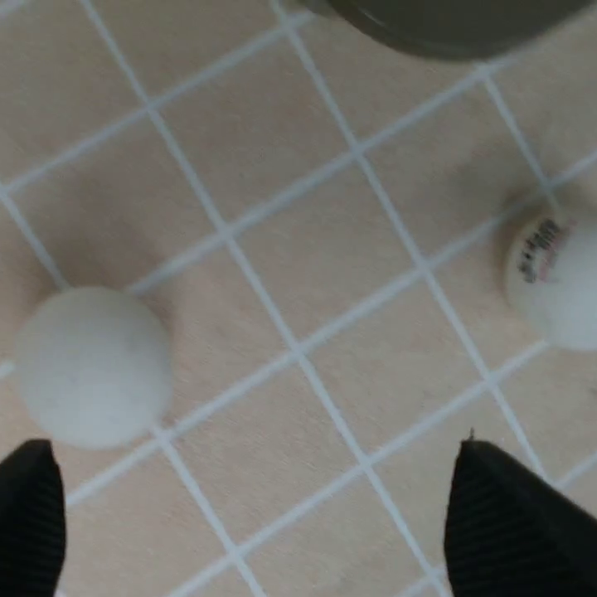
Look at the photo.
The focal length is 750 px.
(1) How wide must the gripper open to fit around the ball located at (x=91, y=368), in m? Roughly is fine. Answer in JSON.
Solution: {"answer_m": 0.04}
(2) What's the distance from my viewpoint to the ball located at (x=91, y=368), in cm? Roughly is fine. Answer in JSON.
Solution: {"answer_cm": 17}
